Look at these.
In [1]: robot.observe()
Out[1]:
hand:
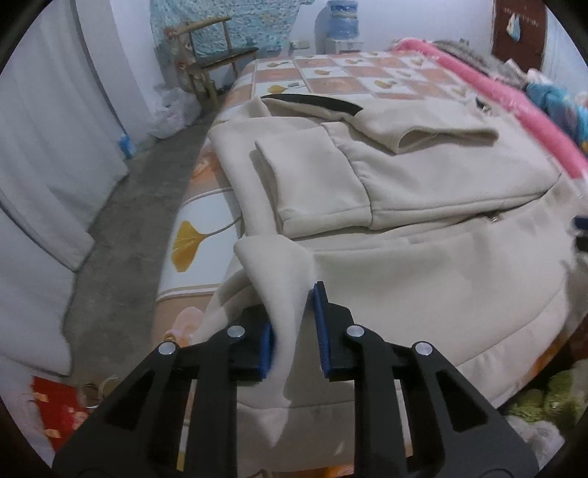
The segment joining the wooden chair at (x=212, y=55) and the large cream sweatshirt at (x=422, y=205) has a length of 1.762 meters.
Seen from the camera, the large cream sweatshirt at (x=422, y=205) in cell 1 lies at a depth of 0.145 meters.
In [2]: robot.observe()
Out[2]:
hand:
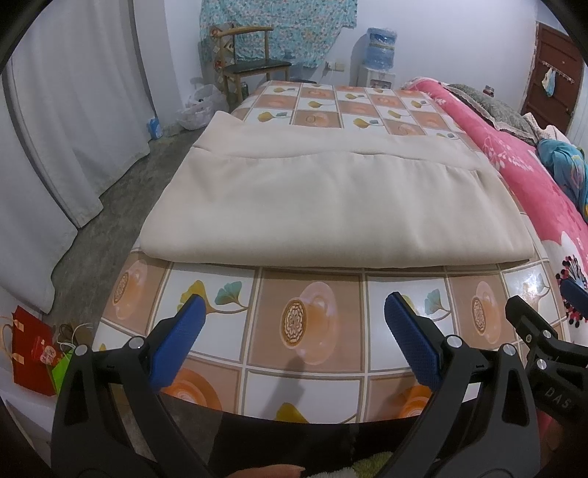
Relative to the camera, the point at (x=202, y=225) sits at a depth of 0.216 meters.
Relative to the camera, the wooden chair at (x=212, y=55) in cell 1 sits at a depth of 1.161 meters.
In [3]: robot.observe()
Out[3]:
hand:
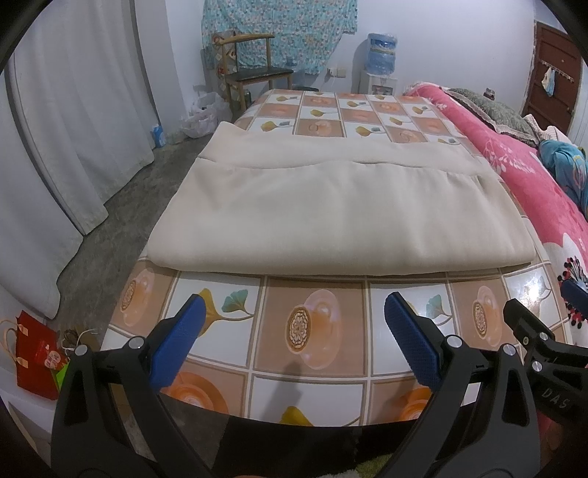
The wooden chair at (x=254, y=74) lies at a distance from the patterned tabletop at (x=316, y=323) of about 1.593 meters.
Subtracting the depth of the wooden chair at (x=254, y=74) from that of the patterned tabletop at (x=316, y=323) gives -1.044 meters.
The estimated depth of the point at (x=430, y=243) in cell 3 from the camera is 0.195 meters.
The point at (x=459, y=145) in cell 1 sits 0.195 meters from the camera.
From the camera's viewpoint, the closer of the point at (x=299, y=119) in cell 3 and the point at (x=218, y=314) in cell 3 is the point at (x=218, y=314) in cell 3.
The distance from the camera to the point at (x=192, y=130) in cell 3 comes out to 1.407 meters.
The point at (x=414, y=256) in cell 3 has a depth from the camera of 0.189 meters.
